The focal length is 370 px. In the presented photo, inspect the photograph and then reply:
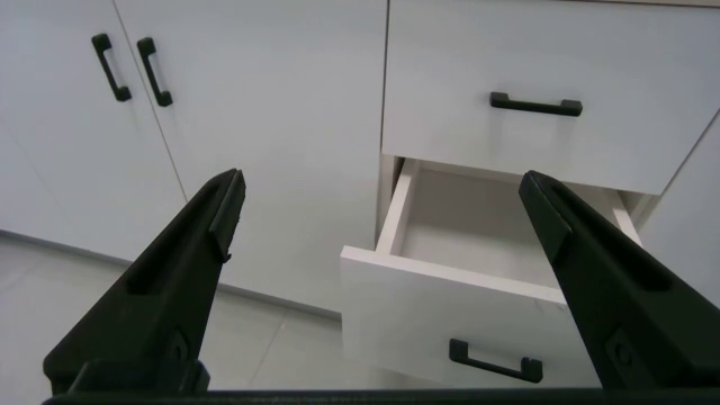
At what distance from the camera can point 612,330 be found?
0.09 metres

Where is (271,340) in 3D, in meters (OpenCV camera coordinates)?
(-0.215, 0.307, 0.881)

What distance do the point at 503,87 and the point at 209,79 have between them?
41.2cm

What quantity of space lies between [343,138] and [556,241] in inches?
18.18

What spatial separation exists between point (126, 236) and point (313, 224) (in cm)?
49.9

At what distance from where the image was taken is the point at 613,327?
85mm

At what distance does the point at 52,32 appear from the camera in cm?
56.3

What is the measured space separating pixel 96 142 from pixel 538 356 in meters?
0.81

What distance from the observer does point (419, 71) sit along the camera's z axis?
1.512 ft

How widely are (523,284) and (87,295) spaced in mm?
1075

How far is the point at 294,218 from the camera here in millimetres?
676

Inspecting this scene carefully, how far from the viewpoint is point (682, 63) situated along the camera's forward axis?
38.9 centimetres

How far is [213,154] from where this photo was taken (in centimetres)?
63.0

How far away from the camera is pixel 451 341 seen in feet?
1.42

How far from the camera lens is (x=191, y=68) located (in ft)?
1.76

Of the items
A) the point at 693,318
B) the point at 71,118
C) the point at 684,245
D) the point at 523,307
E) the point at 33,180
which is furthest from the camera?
the point at 33,180

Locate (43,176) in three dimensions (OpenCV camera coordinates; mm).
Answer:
(-697, -81, 796)

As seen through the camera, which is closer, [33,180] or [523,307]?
[523,307]

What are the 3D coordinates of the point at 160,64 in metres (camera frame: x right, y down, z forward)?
(-0.303, -0.223, 0.548)

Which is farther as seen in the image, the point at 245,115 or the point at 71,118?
the point at 71,118

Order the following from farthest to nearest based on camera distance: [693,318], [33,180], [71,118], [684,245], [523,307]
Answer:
[33,180], [71,118], [684,245], [523,307], [693,318]

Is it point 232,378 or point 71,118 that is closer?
point 71,118

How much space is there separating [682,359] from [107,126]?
31.55 inches
